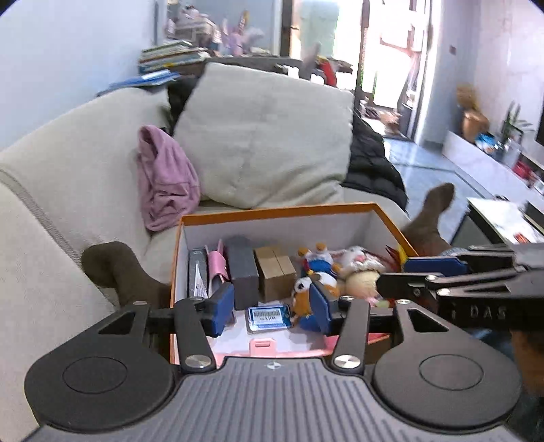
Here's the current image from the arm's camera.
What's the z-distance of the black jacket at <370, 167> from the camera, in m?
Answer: roughly 0.631m
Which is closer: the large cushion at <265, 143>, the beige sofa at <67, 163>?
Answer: the beige sofa
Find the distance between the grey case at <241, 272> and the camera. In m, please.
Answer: roughly 0.292m
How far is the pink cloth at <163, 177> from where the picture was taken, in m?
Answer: roughly 0.433m
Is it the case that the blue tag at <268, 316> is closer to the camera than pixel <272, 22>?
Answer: yes
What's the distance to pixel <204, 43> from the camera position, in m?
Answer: roughly 1.147m
